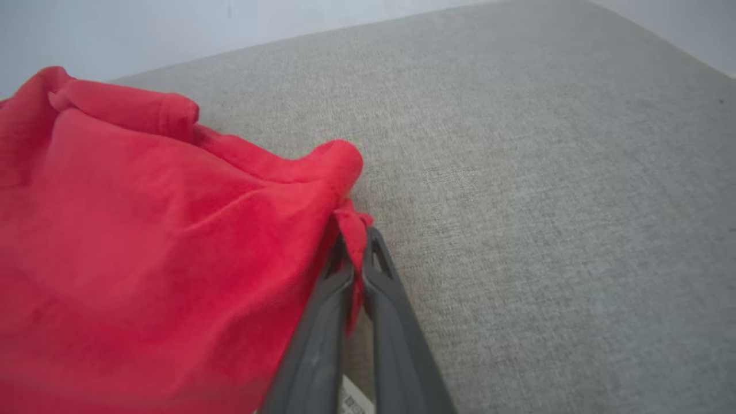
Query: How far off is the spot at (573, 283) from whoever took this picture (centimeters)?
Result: 10.7
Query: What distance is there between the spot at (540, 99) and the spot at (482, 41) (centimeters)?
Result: 9.1
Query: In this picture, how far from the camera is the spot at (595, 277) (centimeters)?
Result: 10.7
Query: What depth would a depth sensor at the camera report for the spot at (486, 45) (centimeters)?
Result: 22.0
